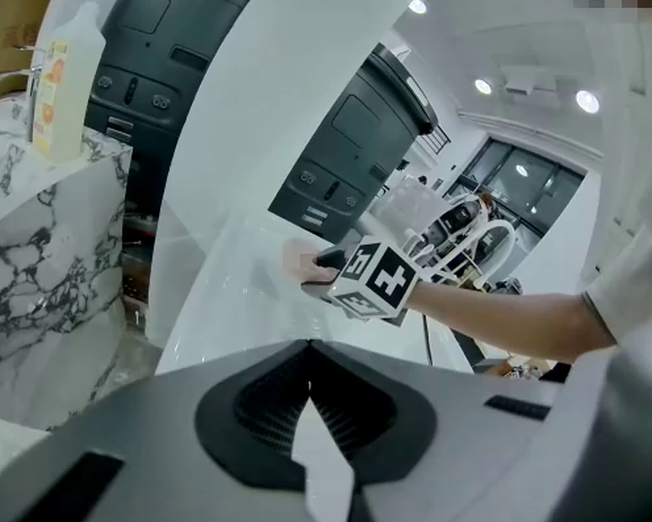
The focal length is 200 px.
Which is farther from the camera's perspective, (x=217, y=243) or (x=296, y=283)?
(x=296, y=283)

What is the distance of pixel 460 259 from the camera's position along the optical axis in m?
2.400

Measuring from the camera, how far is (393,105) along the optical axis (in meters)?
0.566

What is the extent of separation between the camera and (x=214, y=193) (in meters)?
0.340

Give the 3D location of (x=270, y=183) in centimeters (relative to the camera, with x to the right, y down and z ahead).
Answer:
(-10.6, -14.9, 35.3)

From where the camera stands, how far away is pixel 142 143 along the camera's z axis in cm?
43.0

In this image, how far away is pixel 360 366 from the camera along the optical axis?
82 mm

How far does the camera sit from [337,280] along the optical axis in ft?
0.836

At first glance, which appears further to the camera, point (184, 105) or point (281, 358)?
point (184, 105)

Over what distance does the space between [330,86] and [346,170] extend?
17.21 inches

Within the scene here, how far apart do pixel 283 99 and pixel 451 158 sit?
7459mm

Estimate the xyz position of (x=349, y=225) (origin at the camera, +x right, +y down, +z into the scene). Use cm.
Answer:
(10.8, -16.3, 90.8)

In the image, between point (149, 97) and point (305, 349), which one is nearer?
point (305, 349)

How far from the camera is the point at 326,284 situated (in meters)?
0.319

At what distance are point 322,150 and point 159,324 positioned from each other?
0.857 m

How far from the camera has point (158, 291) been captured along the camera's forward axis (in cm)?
47.4

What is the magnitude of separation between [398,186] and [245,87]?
148.9cm
